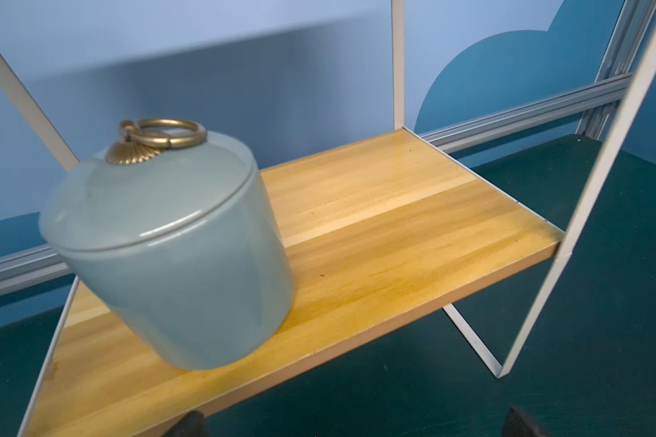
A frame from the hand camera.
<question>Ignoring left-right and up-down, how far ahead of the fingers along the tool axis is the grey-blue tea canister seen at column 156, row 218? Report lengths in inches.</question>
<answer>about 0.9 inches</answer>
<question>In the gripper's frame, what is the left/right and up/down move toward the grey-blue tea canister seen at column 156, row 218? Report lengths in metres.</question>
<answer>left: 0.061 metres / up: 0.053 metres</answer>
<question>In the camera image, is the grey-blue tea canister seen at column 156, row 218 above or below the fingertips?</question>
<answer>above</answer>
